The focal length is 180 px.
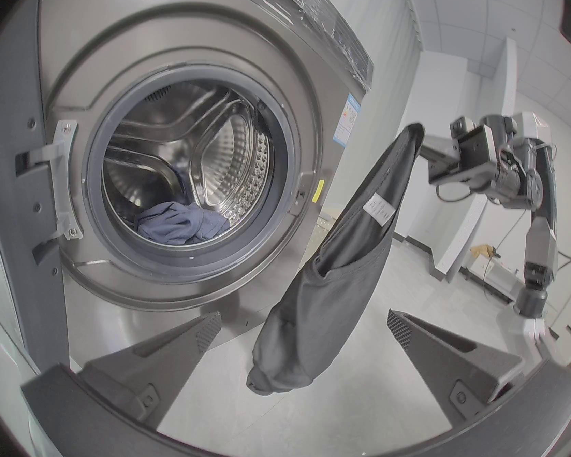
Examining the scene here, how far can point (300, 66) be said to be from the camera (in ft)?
0.683

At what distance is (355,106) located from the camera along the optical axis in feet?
1.086

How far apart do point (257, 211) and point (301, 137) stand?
0.594 feet

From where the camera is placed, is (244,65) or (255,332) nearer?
(244,65)

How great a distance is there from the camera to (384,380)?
425 mm

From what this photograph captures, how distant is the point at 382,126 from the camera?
1.615 m

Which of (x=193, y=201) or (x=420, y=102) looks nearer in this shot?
(x=193, y=201)

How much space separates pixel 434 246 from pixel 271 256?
93.68 inches

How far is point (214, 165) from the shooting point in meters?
0.514

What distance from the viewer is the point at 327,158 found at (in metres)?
0.365

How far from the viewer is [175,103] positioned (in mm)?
343

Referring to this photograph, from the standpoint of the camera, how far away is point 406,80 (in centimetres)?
150.4

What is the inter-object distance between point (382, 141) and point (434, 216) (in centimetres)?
123.4

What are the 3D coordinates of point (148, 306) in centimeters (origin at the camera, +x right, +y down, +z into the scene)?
(-22.9, 12.9, 23.9)

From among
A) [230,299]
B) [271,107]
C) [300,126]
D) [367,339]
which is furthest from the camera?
[367,339]

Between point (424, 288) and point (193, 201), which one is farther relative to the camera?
point (424, 288)

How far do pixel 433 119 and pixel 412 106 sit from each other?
0.344 meters

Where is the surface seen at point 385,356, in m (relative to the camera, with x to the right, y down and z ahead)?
(0.371, 0.492, 0.520)

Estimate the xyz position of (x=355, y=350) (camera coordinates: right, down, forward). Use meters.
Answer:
(0.247, 0.444, 0.537)

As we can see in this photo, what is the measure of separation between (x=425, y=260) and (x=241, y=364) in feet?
7.237

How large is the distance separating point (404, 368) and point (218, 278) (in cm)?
73.2

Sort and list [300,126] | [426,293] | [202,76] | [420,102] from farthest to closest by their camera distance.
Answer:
[420,102], [426,293], [300,126], [202,76]

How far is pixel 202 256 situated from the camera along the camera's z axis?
33.4cm
